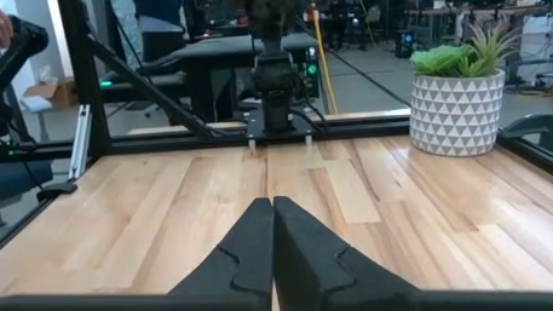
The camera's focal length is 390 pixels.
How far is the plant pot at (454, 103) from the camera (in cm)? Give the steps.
Physical span ≈ 12.0 cm
Opposite edges: (457, 79), (457, 155)
Span in the image = 155 - 79 = 76 px
Distance from the camera = focal length × physical span / span in the image = 390 × 12.0 / 76 = 61.6 cm
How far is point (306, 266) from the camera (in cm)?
7.0
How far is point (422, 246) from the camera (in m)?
0.408
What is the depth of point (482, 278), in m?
0.353
